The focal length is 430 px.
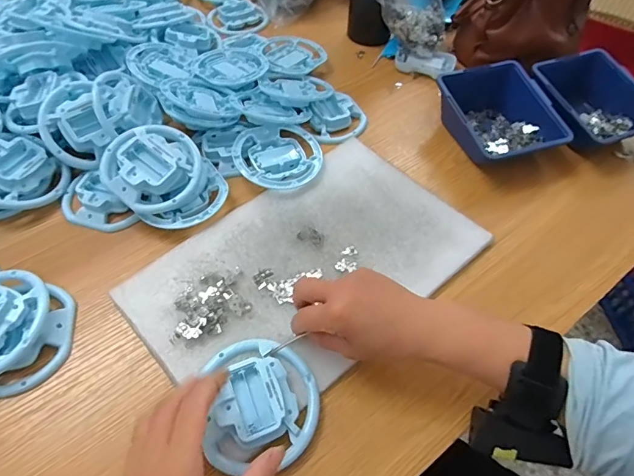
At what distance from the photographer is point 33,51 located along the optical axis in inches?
19.59

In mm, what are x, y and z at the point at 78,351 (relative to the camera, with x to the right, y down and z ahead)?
(-217, 103, 396)

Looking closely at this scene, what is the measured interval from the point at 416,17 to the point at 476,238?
0.356 metres

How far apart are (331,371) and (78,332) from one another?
0.785 feet

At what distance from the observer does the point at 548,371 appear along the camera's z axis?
31.5 cm

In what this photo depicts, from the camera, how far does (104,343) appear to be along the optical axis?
0.402 metres

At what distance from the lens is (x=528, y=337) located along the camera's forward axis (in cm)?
33.4

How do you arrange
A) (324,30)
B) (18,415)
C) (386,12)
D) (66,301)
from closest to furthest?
(18,415) < (66,301) < (386,12) < (324,30)

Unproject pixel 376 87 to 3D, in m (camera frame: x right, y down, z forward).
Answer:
(0.088, -0.224, 0.635)

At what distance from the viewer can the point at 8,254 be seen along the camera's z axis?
0.449m

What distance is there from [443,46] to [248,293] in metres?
0.547

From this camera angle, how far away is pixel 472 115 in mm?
592

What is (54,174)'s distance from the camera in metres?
0.500

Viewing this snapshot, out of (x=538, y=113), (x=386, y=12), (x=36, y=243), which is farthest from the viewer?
(x=386, y=12)

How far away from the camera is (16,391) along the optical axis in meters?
0.369

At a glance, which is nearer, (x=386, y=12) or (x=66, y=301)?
(x=66, y=301)

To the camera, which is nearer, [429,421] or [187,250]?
[429,421]

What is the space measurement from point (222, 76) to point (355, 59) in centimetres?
21.8

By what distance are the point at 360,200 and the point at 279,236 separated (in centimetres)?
10.4

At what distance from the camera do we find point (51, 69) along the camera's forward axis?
0.508 m

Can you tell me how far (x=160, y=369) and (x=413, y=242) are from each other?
278 mm

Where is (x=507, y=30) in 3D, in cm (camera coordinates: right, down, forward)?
(25.7, -28.1, 57.6)

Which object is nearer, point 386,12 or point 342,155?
point 342,155
